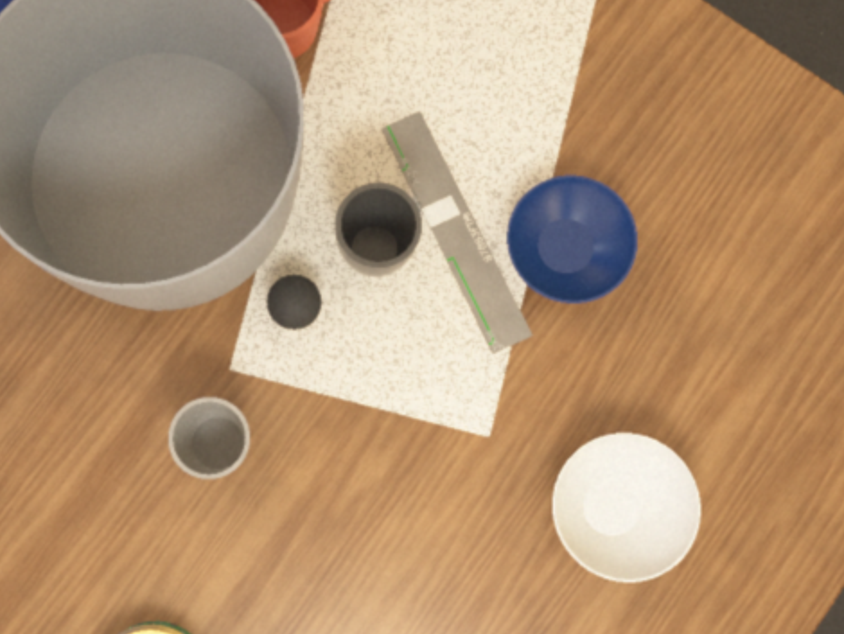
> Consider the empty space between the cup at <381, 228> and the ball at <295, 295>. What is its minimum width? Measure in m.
0.03
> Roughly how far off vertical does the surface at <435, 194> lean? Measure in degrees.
90
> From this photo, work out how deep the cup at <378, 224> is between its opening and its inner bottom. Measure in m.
0.08
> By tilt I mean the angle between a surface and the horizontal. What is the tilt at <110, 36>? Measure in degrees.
84
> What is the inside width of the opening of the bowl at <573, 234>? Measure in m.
0.10
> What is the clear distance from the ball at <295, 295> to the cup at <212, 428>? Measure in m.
0.08
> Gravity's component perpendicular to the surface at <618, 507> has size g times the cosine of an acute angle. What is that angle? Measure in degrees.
0
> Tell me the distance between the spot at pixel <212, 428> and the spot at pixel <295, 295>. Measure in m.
0.12
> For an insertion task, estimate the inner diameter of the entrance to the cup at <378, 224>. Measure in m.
0.05
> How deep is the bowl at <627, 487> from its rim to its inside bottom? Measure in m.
0.04
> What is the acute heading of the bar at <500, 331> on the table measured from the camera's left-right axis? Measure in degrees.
64
